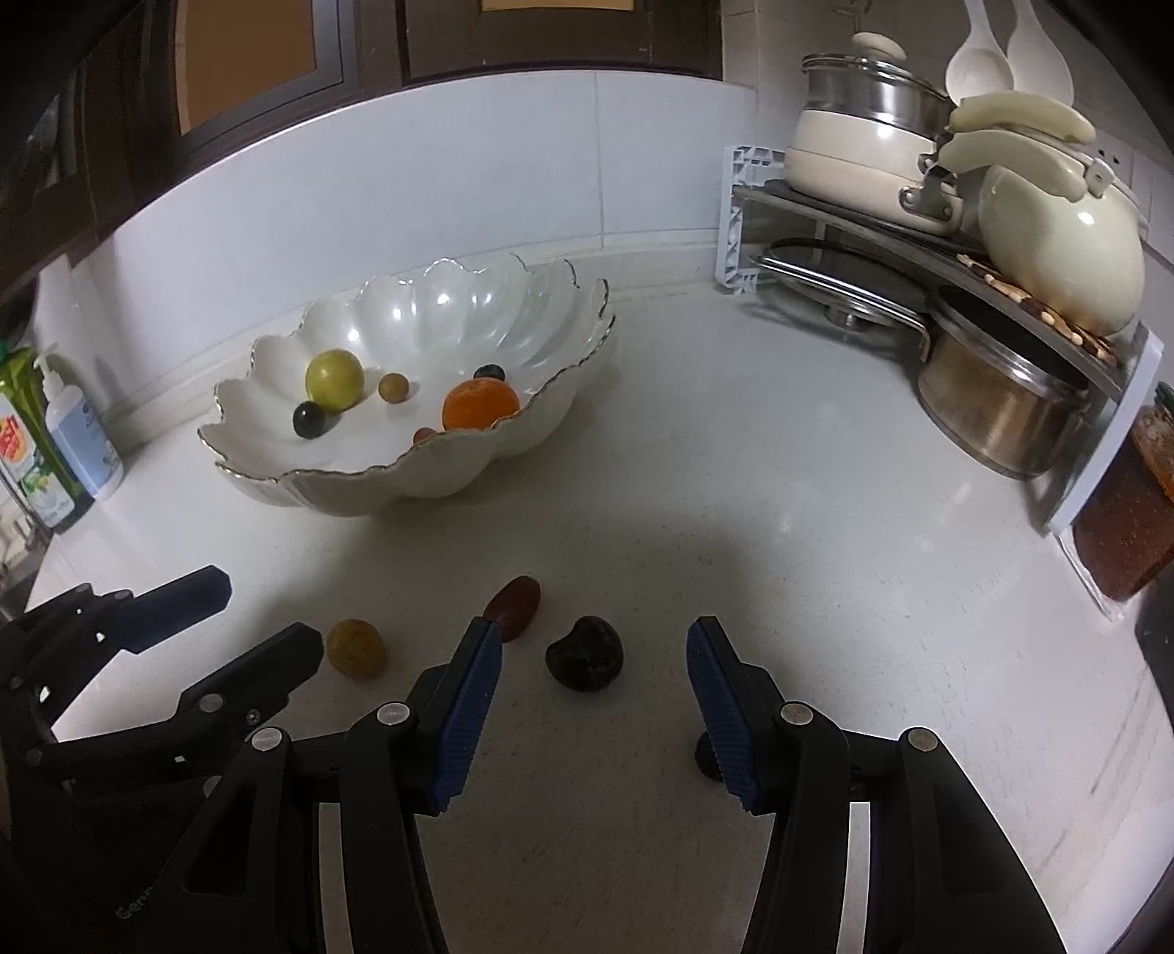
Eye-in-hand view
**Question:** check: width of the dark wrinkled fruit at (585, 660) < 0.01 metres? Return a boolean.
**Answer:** false

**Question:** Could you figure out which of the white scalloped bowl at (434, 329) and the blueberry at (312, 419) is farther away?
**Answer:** the white scalloped bowl

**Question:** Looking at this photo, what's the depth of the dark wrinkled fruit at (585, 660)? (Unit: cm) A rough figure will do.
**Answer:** approx. 16 centimetres

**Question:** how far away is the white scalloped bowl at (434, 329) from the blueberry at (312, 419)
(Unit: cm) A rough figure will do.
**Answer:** approx. 14 centimetres

